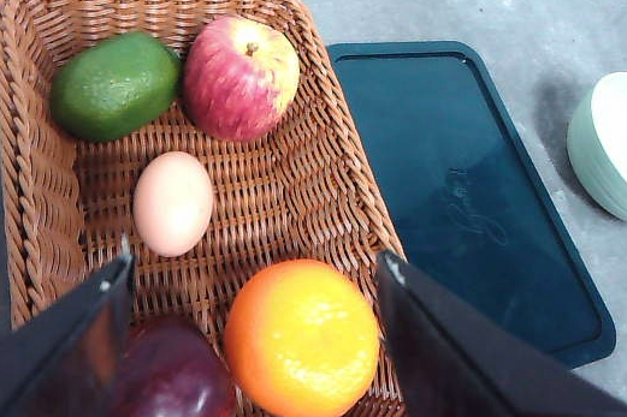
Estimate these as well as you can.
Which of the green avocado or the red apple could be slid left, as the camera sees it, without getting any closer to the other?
the green avocado

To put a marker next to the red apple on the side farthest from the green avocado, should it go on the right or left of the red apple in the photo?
right

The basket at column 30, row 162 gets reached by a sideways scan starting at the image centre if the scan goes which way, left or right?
left

